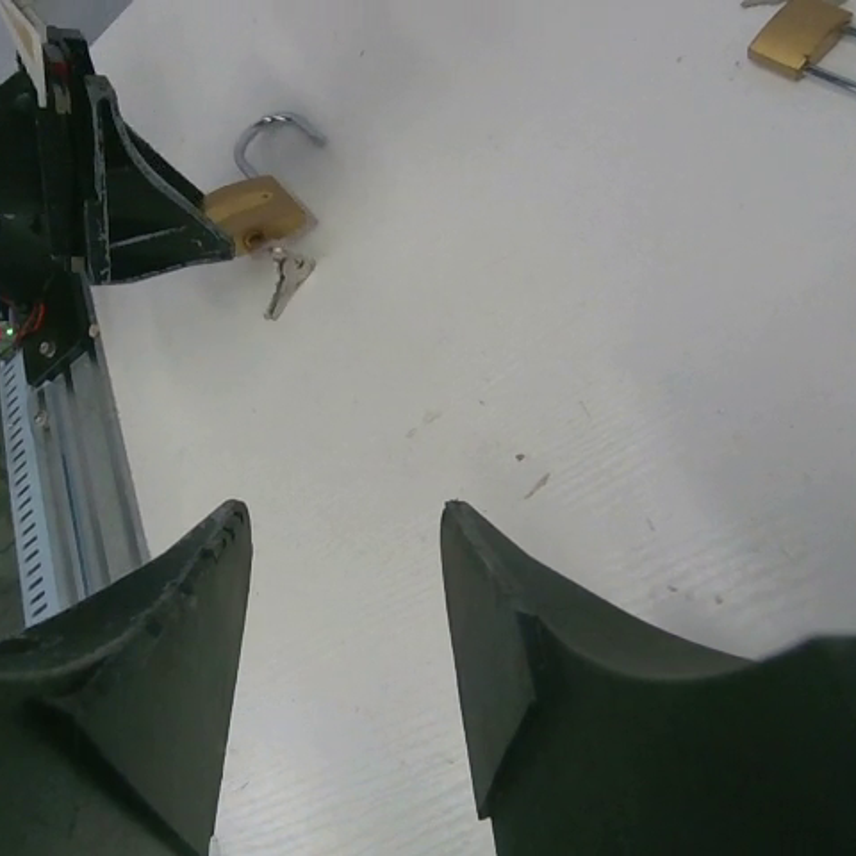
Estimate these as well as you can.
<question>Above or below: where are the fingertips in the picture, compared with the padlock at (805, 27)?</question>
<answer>Below</answer>
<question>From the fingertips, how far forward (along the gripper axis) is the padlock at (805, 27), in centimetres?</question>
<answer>24.2 cm</answer>
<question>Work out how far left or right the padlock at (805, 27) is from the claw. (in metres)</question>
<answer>Right: 0.195 m</answer>
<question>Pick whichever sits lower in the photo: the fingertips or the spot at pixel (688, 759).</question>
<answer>The spot at pixel (688, 759)</answer>
